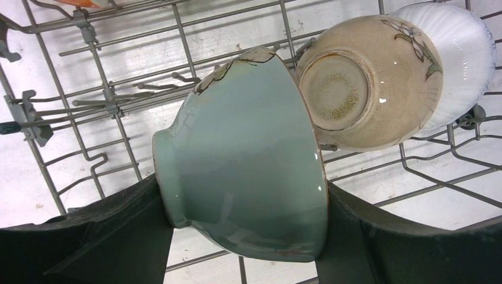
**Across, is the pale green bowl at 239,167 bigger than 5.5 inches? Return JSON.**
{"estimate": false}

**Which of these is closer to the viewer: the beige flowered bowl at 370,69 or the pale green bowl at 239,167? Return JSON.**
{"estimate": "pale green bowl"}

